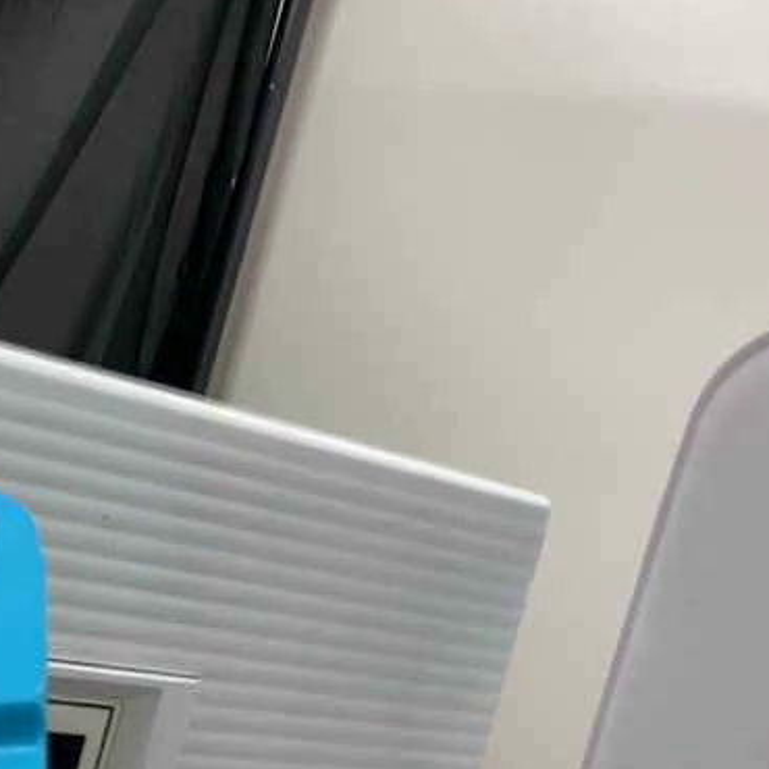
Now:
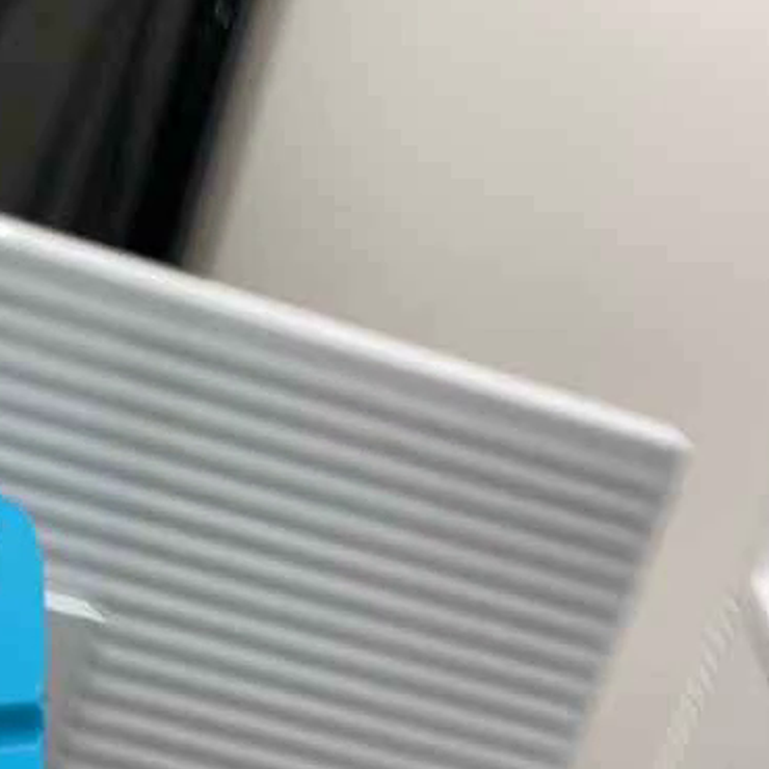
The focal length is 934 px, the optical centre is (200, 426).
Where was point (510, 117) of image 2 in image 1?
[474, 259]
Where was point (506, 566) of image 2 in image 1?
[418, 590]
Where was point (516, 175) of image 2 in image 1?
[483, 306]
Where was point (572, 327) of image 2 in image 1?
[538, 431]
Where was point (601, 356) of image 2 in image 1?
[564, 455]
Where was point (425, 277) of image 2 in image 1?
[412, 393]
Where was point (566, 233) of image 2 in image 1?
[527, 353]
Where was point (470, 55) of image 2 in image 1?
[439, 209]
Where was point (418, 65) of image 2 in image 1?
[397, 218]
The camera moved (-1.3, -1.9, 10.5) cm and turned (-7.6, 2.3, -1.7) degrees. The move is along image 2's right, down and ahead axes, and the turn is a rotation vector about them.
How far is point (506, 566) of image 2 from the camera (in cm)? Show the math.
Same point in image 1: (418, 590)
Lens distortion: small
With the camera's turn undone = (418, 590) rotated by (7.6, -2.3, 1.7) degrees = (373, 469)
Shift in x = 373 - 506 = -133 px
Pixels from centre = 373 - 200 = 173 px
Depth = (focal length * move right - pixels from centre * move ahead) / shift = (934 * (-1.3) - 173 * 10.5) / (-133) = (-1214.2 - 1816.5) / (-133) = -3030.7 / (-133) = 22.8 cm
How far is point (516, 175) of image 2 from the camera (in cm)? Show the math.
Same point in image 1: (483, 306)
Lens distortion: small
With the camera's turn undone = (483, 306) rotated by (7.6, -2.3, 1.7) degrees = (454, 187)
Shift in x = 454 - 516 = -62 px
Pixels from centre = 454 - 200 = 254 px
Depth = (focal length * move right - pixels from centre * move ahead) / shift = (934 * (-1.3) - 254 * 10.5) / (-62) = (-1214.2 - 2667) / (-62) = -3881.2 / (-62) = 62.6 cm
